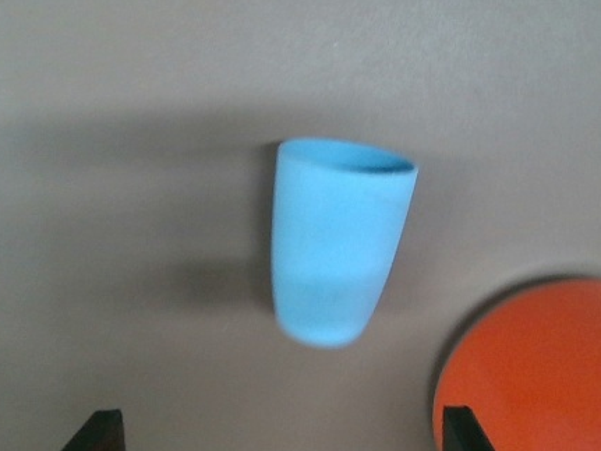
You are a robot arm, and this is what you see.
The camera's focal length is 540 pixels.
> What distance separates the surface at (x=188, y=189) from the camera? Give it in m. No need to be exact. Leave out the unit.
0.34
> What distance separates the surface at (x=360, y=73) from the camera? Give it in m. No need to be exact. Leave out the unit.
0.32
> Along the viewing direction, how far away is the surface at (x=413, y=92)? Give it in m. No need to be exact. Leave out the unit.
0.32
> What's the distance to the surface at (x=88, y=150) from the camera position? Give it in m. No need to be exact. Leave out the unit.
0.33
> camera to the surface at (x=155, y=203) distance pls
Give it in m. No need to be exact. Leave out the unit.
0.34
